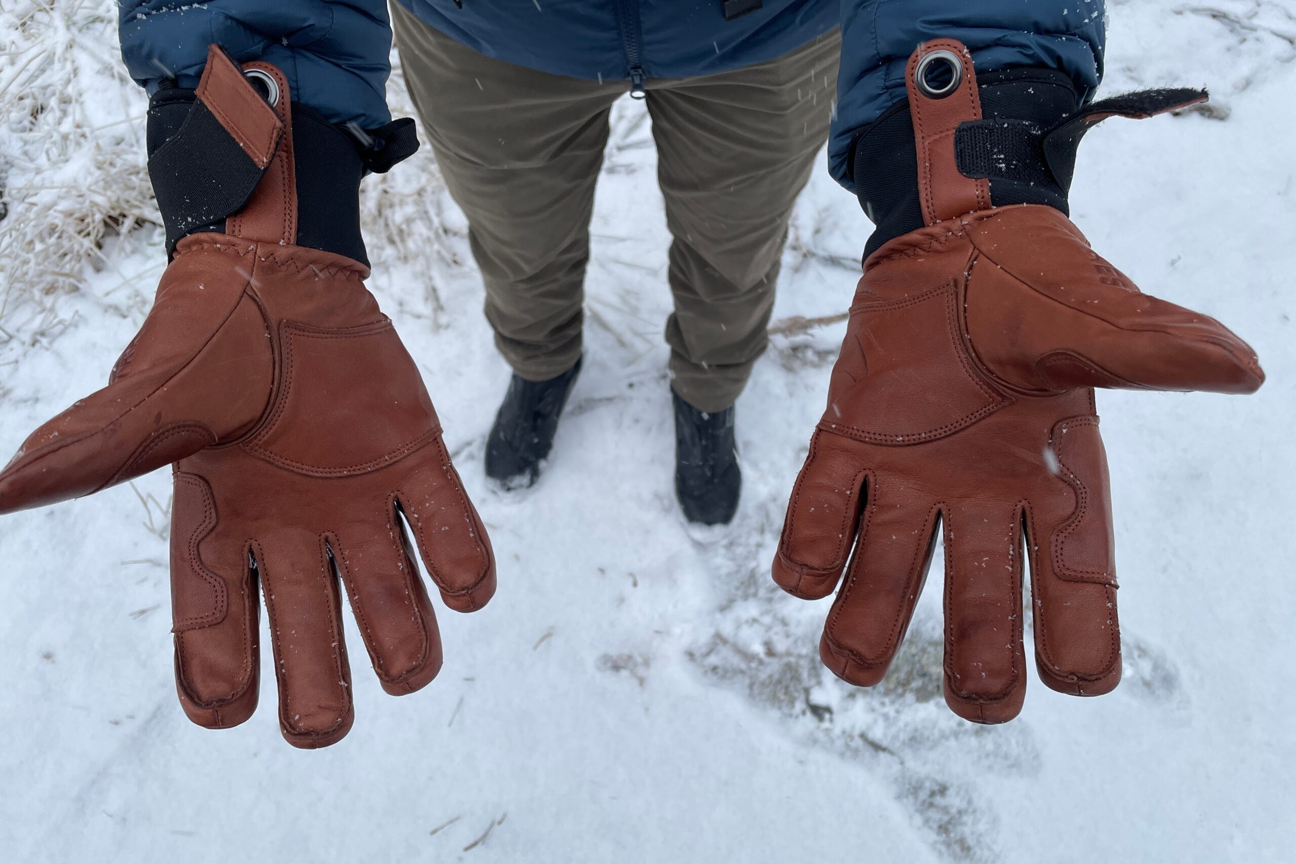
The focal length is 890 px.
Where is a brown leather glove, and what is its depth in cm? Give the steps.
Pixel: (981, 435)
Opposite edges: (950, 705), (966, 51)
Size in pixels = sqrt((966 - 950)**2 + (705 - 51)**2) = 654 px
Physical size ~ 28.3 cm
Depth = focal length * physical size / size in pixels = 890 * 28.3 / 654 = 38.5 cm
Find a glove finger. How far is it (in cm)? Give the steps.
Pixel: (1086, 317)
Opposite edges: (972, 267), (1257, 387)
Size in pixels = sqrt((1257 - 972)**2 + (387 - 267)**2) = 309 px
Physical size ~ 12.0 cm
Depth = focal length * physical size / size in pixels = 890 * 12.0 / 309 = 34.6 cm
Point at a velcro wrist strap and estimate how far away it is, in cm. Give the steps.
Pixel: (211, 149)
Opposite edges: (170, 253), (243, 74)
Size in pixels = sqrt((243 - 170)**2 + (253 - 74)**2) = 193 px
Physical size ~ 8.2 cm
Depth = focal length * physical size / size in pixels = 890 * 8.2 / 193 = 37.8 cm
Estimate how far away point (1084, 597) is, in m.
0.381
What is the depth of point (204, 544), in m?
0.398
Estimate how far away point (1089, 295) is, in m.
0.341
